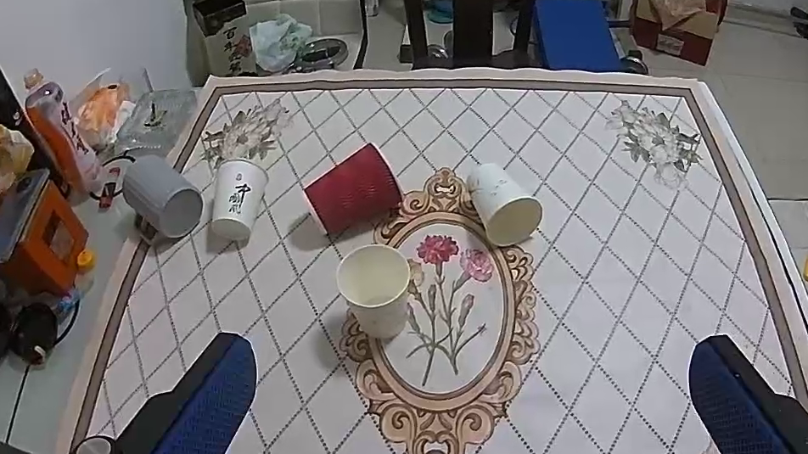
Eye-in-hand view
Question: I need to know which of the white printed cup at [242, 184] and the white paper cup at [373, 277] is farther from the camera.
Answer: white printed cup

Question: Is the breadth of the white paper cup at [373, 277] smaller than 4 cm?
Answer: No

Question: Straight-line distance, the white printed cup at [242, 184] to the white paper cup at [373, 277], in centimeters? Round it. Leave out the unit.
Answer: 24

